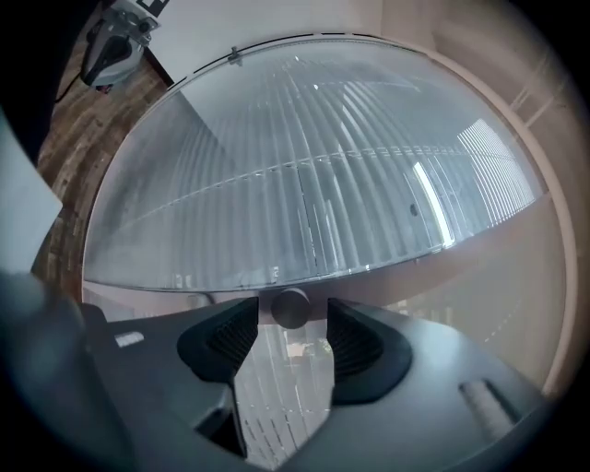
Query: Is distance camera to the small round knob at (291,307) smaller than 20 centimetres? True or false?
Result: True
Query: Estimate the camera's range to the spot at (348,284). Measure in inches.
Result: 4.3 inches
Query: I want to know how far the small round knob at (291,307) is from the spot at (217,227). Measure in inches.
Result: 5.4 inches
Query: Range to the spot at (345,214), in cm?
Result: 15.7 centimetres
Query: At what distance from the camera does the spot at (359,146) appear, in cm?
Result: 17.8 centimetres
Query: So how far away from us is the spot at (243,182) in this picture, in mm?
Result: 186 millimetres
